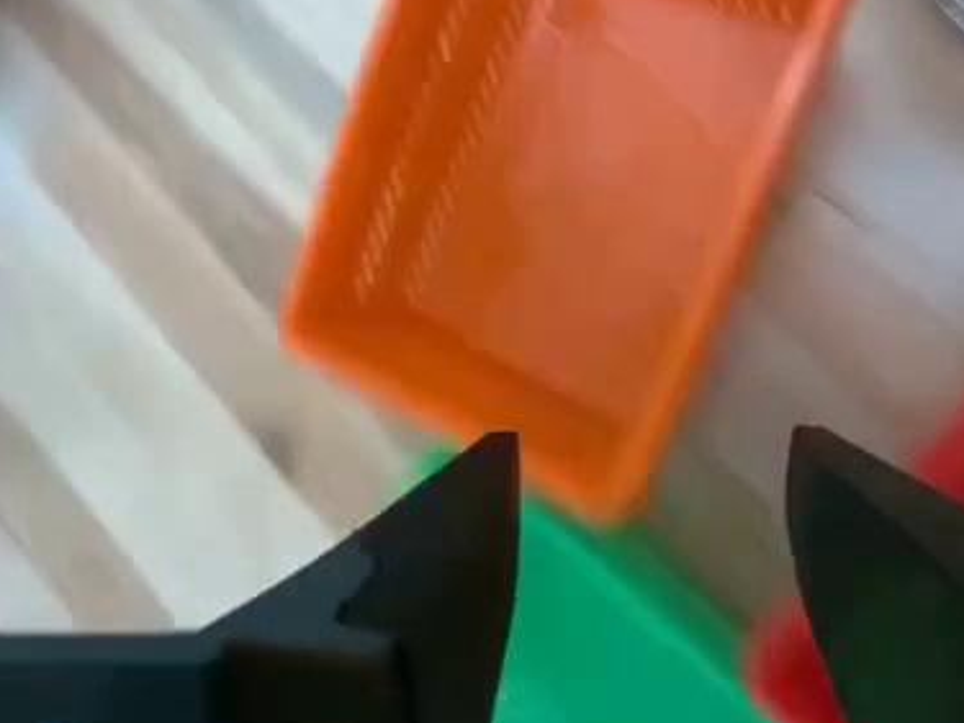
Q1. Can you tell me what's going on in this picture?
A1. A dark gripper hovers over a wood-patterned surface with an empty-looking orange tray, a flat green item and something red at the right, all somewhat blurred.

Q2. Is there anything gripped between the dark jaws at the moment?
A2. No, nothing appears gripped

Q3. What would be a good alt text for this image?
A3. Blurry close-up of an orange tray and a green item on a wooden surface, seen past a gripper's jaws.

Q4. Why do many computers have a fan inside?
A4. The fan moves air over hot parts to keep them from overheating.

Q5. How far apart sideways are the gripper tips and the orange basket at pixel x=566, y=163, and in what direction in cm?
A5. left by 1.2

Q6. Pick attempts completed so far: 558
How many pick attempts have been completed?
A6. 558 pick attempts

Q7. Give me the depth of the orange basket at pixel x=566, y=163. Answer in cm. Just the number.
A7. 29.1

